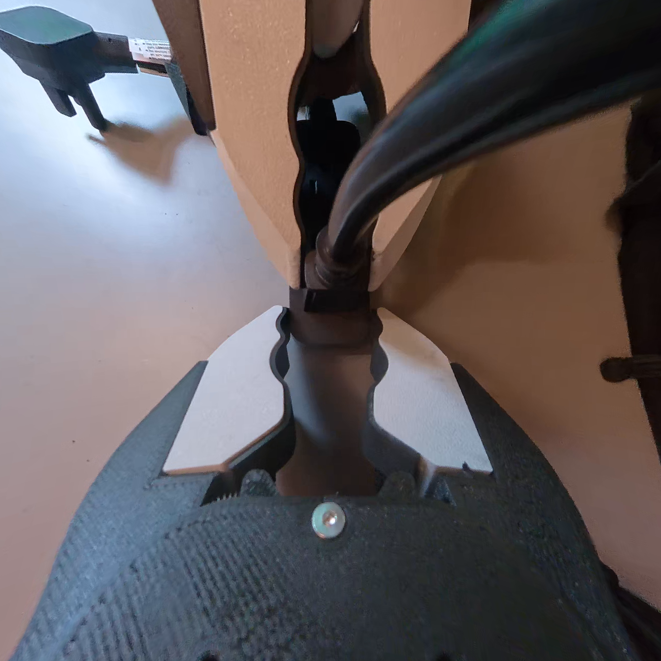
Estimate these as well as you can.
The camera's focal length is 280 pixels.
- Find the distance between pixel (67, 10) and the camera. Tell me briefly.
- Roughly 18.1 cm from the viewpoint.
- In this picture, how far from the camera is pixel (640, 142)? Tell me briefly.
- About 17.4 cm from the camera.
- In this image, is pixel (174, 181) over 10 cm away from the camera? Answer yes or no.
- yes
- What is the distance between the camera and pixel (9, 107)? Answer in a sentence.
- It's 16.8 cm away.
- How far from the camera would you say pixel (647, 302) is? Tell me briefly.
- Looks like 15.4 cm.
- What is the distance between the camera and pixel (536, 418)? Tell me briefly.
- Close to 14.8 cm.
